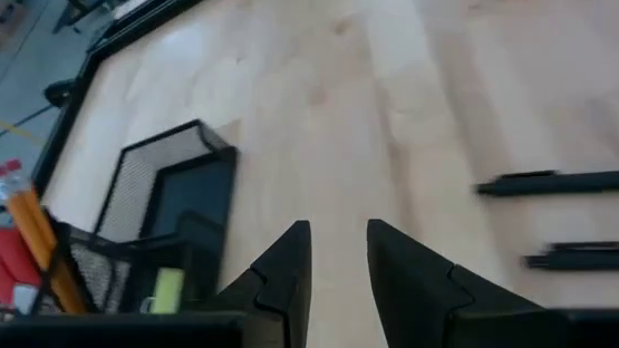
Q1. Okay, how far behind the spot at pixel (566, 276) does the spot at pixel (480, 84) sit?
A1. About 2.8 in.

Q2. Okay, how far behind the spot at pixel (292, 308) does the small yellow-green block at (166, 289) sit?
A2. About 7.2 in.

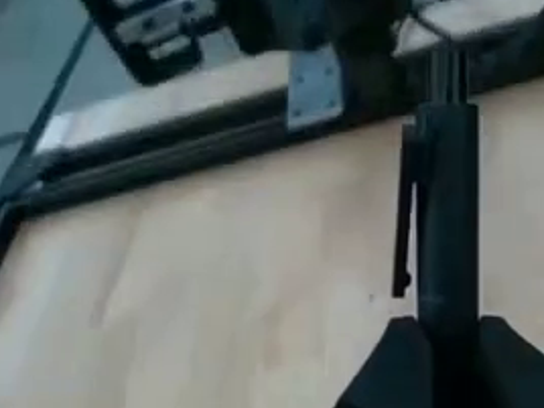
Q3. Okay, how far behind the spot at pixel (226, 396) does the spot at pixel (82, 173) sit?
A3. About 9.2 in.

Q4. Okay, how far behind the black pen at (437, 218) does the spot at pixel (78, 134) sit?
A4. About 24.4 in.

